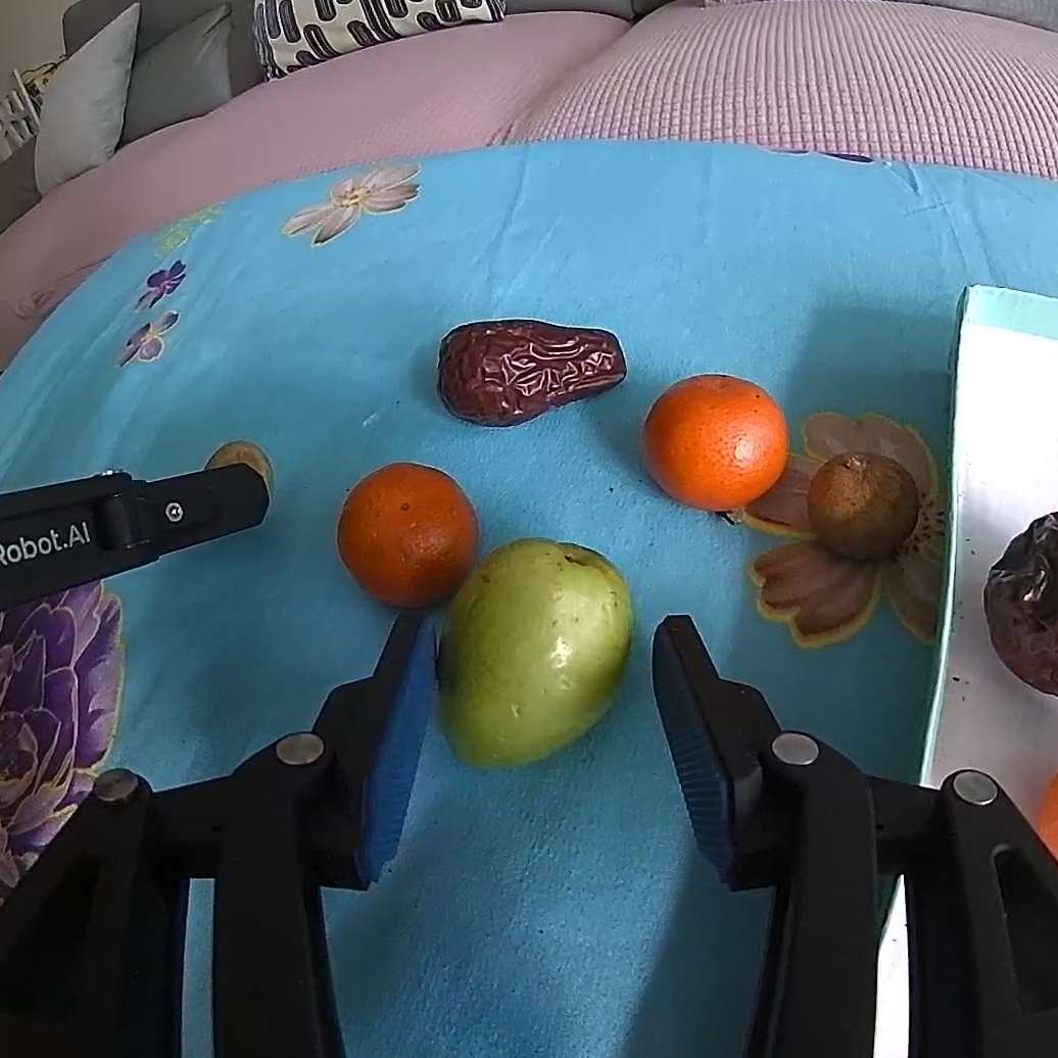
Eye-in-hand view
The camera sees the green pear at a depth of 11cm.
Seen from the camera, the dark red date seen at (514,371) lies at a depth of 17cm.
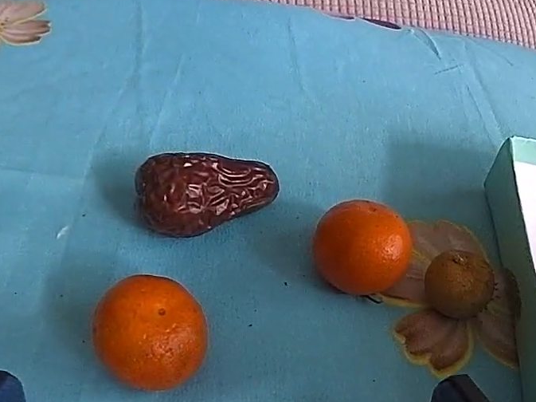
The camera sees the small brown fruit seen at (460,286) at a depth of 16cm.
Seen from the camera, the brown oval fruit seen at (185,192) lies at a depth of 17cm.
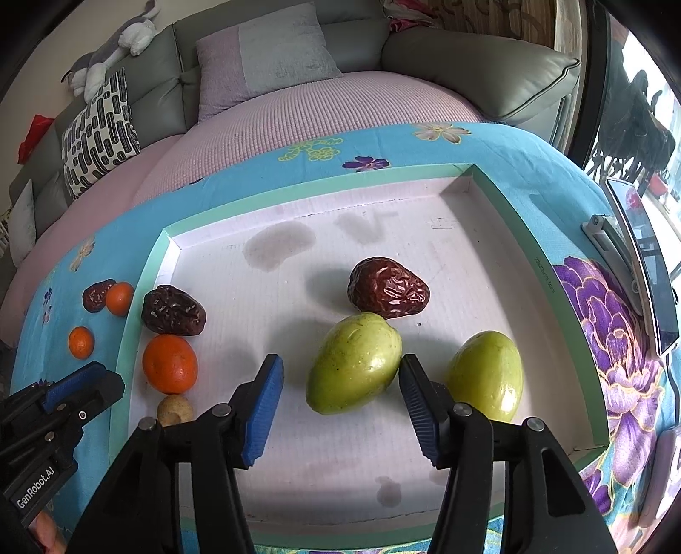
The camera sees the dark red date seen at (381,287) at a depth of 13cm.
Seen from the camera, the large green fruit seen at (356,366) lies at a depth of 11cm.
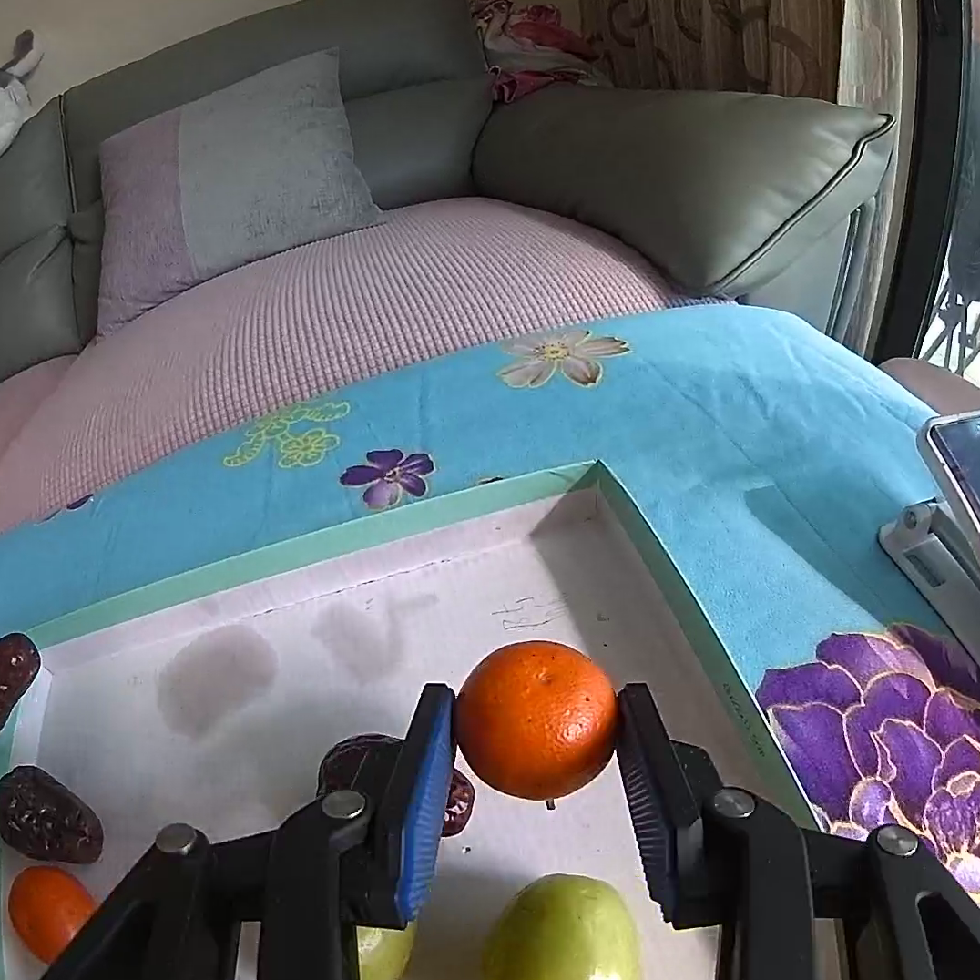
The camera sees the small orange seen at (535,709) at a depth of 11cm.
